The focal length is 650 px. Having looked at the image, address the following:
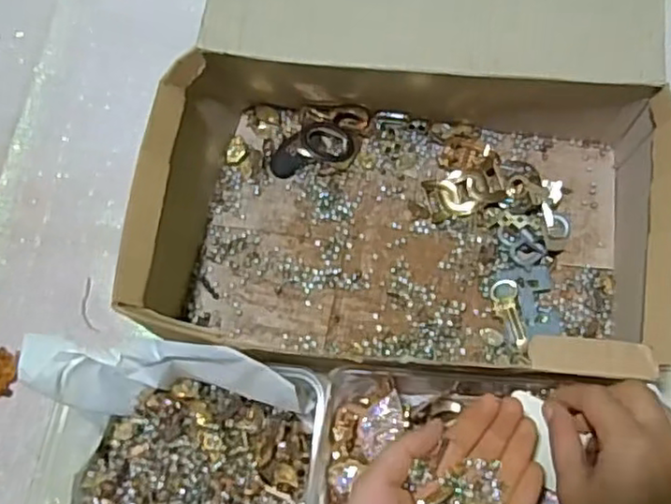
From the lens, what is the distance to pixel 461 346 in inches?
18.61

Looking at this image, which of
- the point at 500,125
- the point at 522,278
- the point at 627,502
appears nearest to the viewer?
the point at 627,502

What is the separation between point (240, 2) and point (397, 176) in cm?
17.6

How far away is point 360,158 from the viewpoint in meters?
0.525

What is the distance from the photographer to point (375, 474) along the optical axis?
0.342 meters

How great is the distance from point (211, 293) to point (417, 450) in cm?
21.9

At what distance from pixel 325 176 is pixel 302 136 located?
0.037 m

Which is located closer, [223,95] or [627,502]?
[627,502]

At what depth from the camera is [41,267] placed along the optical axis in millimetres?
533

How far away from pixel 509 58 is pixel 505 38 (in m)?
0.015

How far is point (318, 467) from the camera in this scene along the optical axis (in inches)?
15.64

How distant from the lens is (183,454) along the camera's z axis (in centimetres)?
42.5

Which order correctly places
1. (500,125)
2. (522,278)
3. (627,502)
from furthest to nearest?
(500,125) → (522,278) → (627,502)

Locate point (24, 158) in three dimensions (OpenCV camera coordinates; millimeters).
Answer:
(-247, -77, 558)

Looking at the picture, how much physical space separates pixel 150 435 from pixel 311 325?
0.125m

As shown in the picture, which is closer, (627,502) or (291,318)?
(627,502)

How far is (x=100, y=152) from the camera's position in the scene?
566 millimetres

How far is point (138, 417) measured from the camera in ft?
1.468

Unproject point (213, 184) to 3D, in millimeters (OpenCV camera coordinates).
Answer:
(-93, -54, 524)

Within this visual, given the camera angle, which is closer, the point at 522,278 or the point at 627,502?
the point at 627,502

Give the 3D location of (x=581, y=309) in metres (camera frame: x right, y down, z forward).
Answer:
(0.182, 0.042, 0.470)

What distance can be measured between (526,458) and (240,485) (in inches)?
6.82

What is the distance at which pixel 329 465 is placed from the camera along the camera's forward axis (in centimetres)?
40.8
